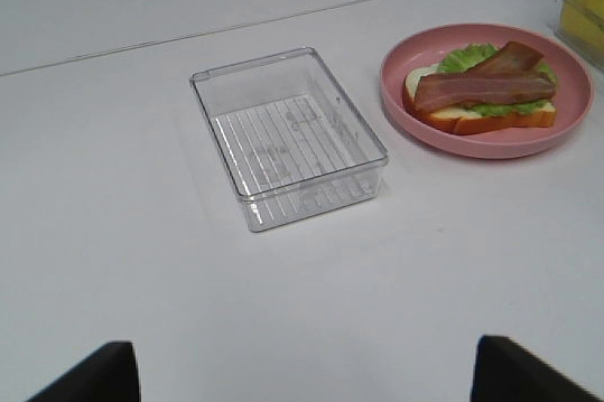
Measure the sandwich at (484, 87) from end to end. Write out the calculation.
Actual span ≈ 14.9 cm
Edges: (402, 95), (556, 81)
Span in the image = √((556 − 402)² + (95 − 81)²) = 155 px
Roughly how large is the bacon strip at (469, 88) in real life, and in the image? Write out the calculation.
Actual span ≈ 13.1 cm
Edges: (416, 94), (549, 80)
Span in the image = √((549 − 416)² + (94 − 80)²) = 134 px
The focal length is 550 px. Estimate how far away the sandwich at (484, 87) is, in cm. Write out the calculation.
Depth = focal length × actual span ÷ span in the image = 550 × 14.9 ÷ 155 = 52.9 cm
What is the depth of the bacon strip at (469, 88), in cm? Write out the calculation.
Depth = focal length × actual span ÷ span in the image = 550 × 13.1 ÷ 134 = 53.8 cm
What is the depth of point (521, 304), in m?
0.42
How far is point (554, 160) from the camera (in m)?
0.53
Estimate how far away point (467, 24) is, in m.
0.63
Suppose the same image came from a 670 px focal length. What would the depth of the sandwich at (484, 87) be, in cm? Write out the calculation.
Depth = focal length × actual span ÷ span in the image = 670 × 14.9 ÷ 155 = 64.4 cm
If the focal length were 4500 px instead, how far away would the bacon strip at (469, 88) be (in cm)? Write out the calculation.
Depth = focal length × actual span ÷ span in the image = 4500 × 13.1 ÷ 134 = 439.9 cm
